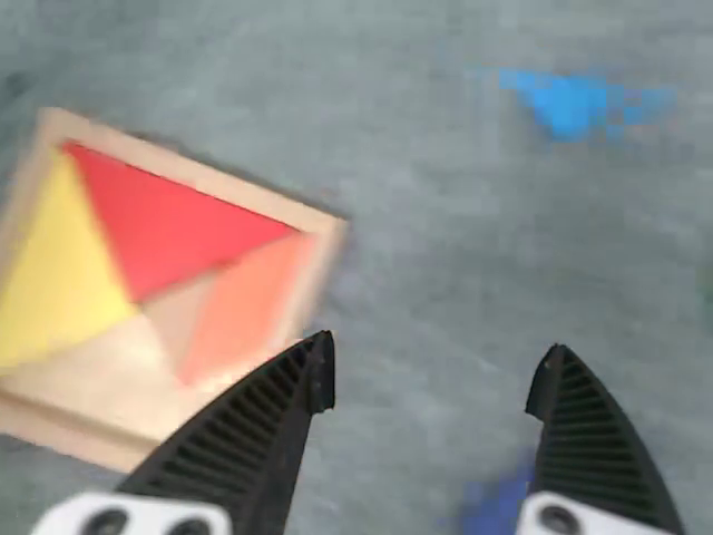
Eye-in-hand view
depth from camera for the surface at (246, 287)
Roughly is fine.
Answer: 20 centimetres.
How far does the surface at (515, 26) lie from the point of view of this shot? Roughly is fine.
Answer: 21 centimetres.
What depth would a depth sensor at the camera report for the surface at (351, 358)? Roughly is fine.
Answer: 21 centimetres.
Could you tell me how far apart the surface at (350, 22) and the surface at (630, 381) really are? Roughly is fine.
Answer: 19 centimetres.
How much distance lies between the surface at (515, 26) and the surface at (298, 120), point to point? Roughly is fine.
Answer: 10 centimetres.
How far is the surface at (298, 120) from where the picture was taken? Roughly is fine.
Answer: 20 centimetres.
distance camera the surface at (630, 381)
Roughly is fine.
Answer: 22 centimetres.
please estimate depth for the surface at (350, 22)
Roughly is fine.
Answer: 20 centimetres.
